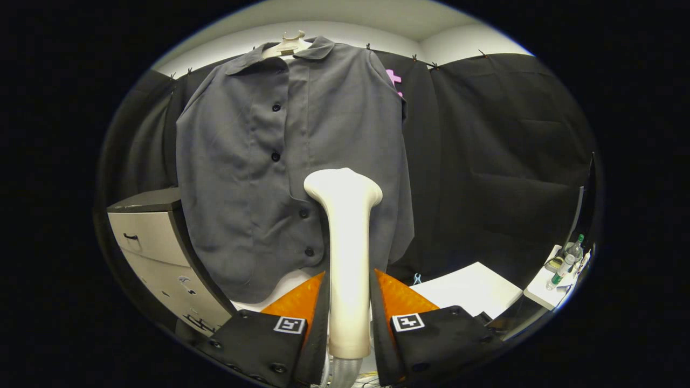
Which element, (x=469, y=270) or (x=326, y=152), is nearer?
(x=326, y=152)

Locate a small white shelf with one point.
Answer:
[543, 290]

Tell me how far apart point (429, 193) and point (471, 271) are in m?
0.609

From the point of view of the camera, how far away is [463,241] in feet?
2.902

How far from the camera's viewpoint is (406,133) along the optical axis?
0.907m

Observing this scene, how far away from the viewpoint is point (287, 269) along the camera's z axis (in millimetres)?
275

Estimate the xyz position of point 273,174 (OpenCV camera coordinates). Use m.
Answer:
(-0.115, -0.046, 0.248)

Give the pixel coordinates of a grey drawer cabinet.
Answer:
(153, 237)

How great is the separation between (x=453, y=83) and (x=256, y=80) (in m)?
1.220

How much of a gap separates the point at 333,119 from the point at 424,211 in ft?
3.181

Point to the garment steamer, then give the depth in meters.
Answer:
[345, 242], 0.145 meters

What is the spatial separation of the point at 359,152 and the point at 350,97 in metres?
0.115

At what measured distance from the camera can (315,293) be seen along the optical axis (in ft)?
0.347

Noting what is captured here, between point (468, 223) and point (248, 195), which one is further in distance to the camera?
point (468, 223)

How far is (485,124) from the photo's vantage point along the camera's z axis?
68.2 centimetres

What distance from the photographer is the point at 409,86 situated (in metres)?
0.830

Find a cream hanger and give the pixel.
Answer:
(286, 45)

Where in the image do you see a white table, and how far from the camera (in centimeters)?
(469, 288), 47.6 centimeters

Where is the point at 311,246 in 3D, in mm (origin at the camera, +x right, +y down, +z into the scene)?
(-60, 83, 273)

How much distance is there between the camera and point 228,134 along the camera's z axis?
0.221 meters

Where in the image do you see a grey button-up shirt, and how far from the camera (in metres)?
[259, 161], 0.242 metres

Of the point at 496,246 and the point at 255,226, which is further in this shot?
the point at 496,246

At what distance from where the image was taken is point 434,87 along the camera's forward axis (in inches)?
34.69
